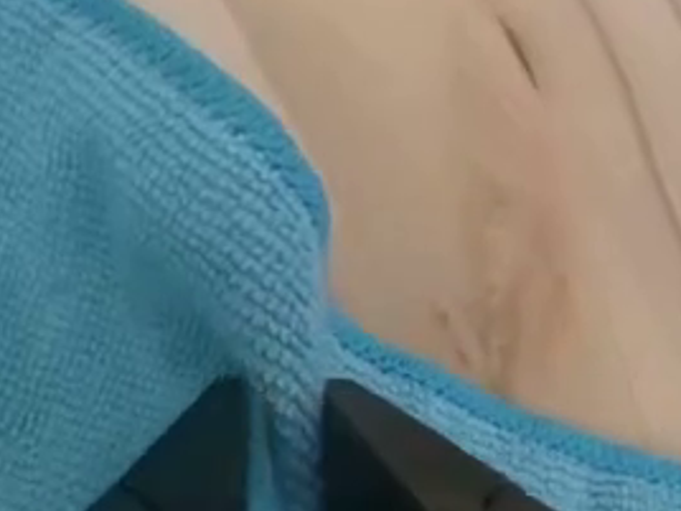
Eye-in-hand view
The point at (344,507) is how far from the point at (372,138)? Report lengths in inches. ~2.6 inches
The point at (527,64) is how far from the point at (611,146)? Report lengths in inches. ~0.8 inches
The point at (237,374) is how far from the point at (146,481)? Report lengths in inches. ~1.3 inches
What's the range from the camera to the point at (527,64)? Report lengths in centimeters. ~15.1 centimeters
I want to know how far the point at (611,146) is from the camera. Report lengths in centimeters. ~15.6 centimeters
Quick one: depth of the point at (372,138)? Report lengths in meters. ~0.137 meters
